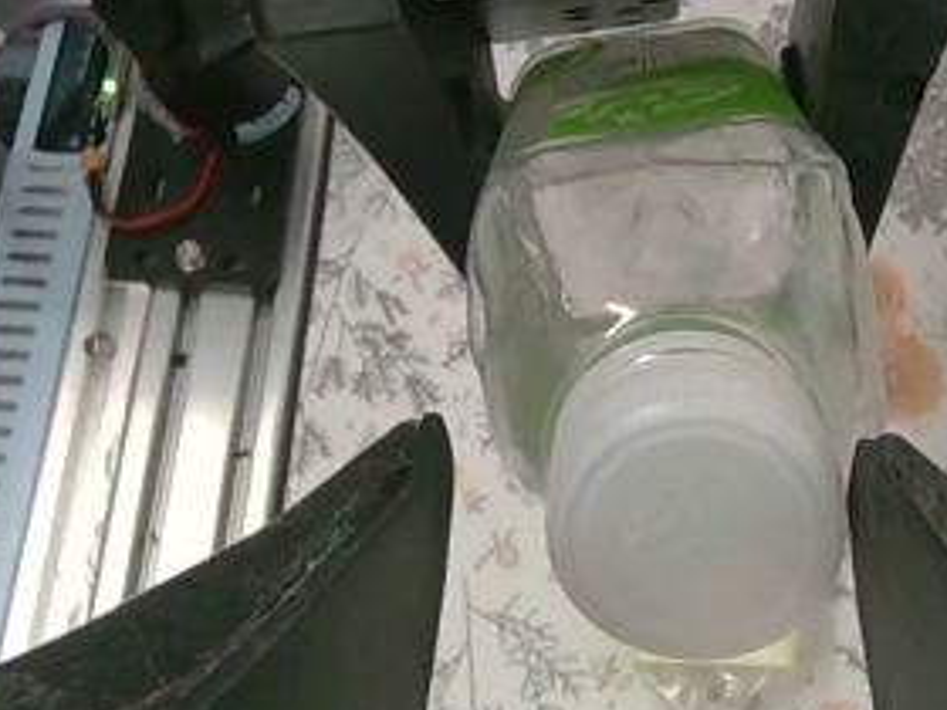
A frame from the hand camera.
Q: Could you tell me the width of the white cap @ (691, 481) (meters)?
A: around 0.031 m
